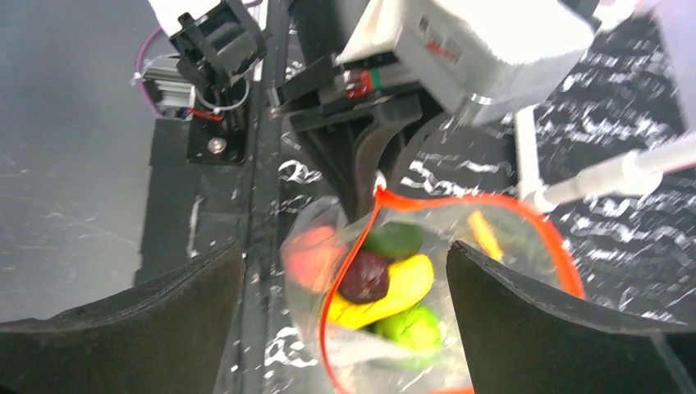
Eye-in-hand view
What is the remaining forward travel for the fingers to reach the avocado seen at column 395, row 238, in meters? 0.097 m
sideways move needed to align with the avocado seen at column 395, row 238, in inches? right by 1.8 in
